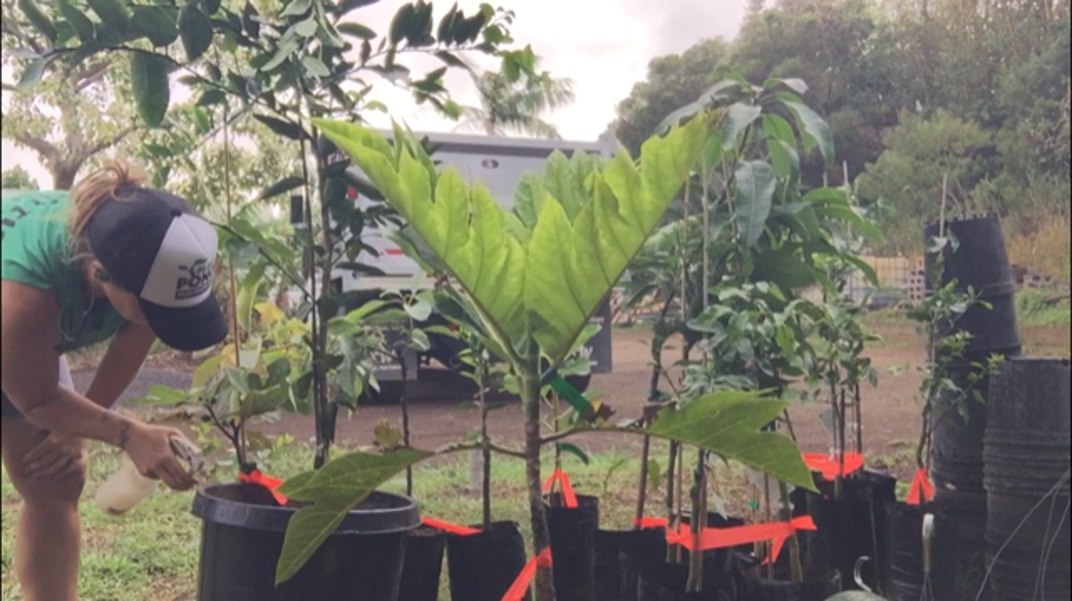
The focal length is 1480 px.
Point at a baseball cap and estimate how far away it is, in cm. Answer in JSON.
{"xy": [161, 263], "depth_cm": 215.7}
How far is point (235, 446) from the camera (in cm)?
312.7
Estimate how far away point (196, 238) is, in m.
2.201
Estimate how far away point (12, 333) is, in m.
2.007
